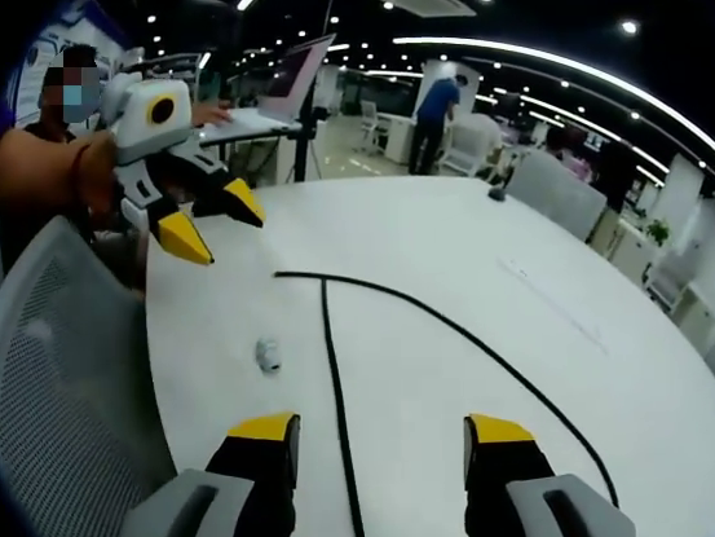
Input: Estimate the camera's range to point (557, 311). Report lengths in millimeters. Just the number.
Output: 391
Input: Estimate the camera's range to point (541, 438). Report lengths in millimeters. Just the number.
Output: 199
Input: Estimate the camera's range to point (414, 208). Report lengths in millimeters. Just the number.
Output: 639
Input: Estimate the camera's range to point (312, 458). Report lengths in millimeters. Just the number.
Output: 179
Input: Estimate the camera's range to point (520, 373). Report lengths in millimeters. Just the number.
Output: 274
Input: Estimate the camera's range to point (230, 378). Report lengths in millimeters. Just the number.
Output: 227
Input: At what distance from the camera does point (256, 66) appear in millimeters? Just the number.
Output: 3978
